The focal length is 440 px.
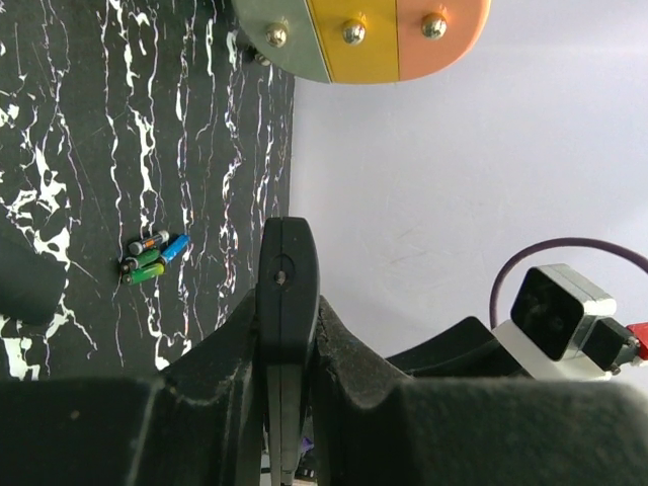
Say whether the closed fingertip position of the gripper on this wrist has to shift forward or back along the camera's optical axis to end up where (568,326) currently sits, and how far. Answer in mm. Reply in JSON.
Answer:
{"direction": "forward", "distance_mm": 90}

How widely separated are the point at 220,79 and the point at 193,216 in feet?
0.483

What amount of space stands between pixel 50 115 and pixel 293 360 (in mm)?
241

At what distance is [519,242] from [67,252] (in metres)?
0.660

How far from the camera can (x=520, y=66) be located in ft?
2.236

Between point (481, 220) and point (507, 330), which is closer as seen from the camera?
point (507, 330)

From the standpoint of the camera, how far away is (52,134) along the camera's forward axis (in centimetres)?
25.0

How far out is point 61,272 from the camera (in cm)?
26.3

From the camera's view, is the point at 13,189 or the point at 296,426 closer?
the point at 296,426

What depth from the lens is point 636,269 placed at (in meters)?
0.689

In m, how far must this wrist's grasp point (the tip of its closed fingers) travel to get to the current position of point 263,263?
0.053

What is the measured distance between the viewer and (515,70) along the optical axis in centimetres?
68.4

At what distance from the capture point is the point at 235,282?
54.9 cm

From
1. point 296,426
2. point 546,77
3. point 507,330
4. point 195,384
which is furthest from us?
point 546,77

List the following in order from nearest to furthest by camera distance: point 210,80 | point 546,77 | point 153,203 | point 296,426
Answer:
point 296,426 < point 153,203 < point 210,80 < point 546,77

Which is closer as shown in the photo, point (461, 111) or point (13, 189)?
point (13, 189)

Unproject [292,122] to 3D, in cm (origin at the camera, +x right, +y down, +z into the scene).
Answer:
(-5.2, -19.5, 70.8)

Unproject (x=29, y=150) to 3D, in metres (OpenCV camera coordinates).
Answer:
(-0.167, -0.053, 0.236)

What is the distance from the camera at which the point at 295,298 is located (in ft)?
0.309

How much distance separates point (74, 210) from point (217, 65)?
0.238 m

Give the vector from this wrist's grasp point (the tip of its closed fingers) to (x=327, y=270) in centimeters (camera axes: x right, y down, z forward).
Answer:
(1.8, 3.2, 65.9)

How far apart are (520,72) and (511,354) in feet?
1.860

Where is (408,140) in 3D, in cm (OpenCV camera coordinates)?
(13.9, -17.0, 73.7)

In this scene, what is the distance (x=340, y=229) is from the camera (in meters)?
0.788

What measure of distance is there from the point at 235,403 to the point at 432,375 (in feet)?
0.669

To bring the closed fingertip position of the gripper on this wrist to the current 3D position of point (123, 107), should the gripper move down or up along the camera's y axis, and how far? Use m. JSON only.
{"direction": "up", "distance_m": 0.118}

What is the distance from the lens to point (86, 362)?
29.8cm
